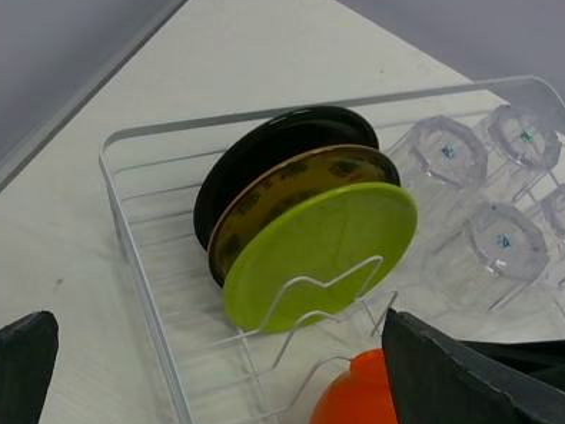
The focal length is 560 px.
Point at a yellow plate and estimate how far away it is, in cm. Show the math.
Pixel: (316, 171)
Edges: (208, 248), (377, 150)
Size in the image = √((377 - 208)² + (248 - 150)²) = 195 px
Physical size ≈ 12.8 cm
Depth = focal length × physical size / size in the image = 560 × 12.8 / 195 = 36.8 cm
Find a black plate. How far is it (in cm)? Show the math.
Pixel: (301, 131)
Edges: (195, 208), (357, 114)
Size in the image = √((357 - 195)² + (208 - 114)²) = 187 px
Physical size ≈ 12.6 cm
Depth = focal length × physical size / size in the image = 560 × 12.6 / 187 = 37.7 cm
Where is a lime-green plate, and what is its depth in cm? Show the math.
Pixel: (345, 227)
Edges: (232, 319), (406, 193)
Size in the image = √((406 - 232)² + (319 - 193)²) = 215 px
Physical size ≈ 14.3 cm
Depth = focal length × physical size / size in the image = 560 × 14.3 / 215 = 37.2 cm
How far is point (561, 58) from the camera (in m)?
0.626
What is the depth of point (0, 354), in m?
0.115
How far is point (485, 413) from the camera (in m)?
0.089
